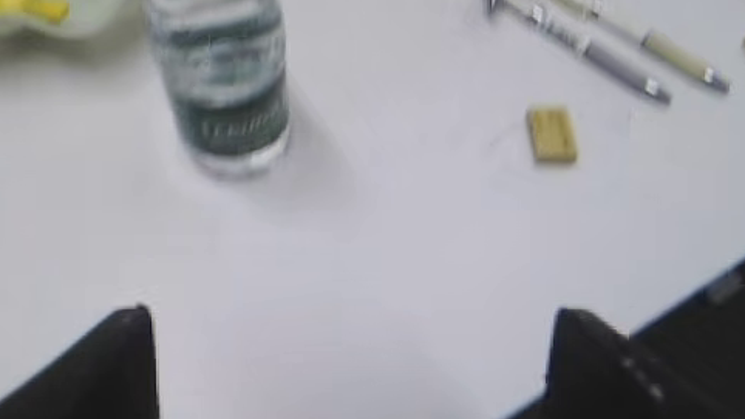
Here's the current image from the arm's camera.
camera depth of the bottle (centimeters): 30.4
the bottle lateral side: left
